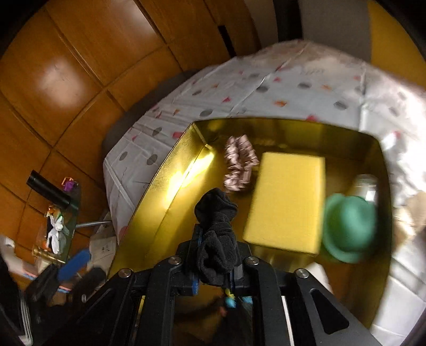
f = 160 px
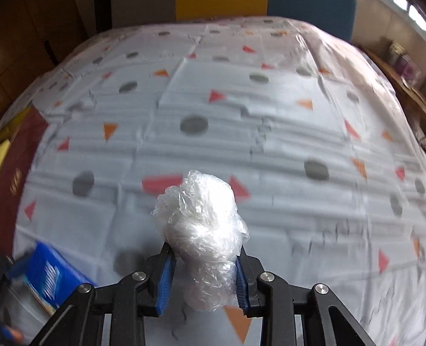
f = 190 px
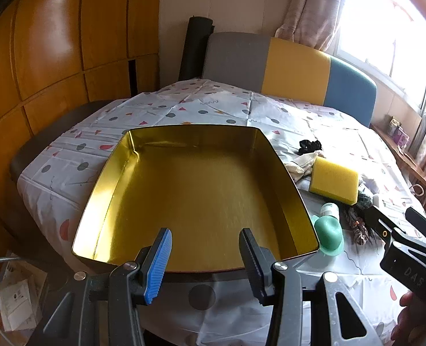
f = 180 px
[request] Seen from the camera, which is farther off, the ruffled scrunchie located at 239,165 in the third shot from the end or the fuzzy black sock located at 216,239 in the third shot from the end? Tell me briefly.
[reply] The ruffled scrunchie, by depth.
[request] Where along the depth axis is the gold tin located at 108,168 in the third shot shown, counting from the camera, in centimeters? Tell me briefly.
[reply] Estimated at 24.4 cm.
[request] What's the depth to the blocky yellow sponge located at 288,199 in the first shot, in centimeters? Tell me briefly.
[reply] Maybe 14.3 cm.
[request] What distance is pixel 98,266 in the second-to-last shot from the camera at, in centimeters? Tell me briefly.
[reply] 12.0 cm, roughly.
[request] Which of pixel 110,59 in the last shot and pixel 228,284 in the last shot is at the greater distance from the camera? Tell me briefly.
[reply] It would be pixel 110,59 in the last shot.
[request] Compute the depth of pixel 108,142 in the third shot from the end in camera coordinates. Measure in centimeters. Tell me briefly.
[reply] It's about 53.9 cm away.
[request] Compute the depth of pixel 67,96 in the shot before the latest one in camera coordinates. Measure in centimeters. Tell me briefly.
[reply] 26.0 cm or so.
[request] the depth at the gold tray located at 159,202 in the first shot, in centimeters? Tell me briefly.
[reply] Close to 22.1 cm.
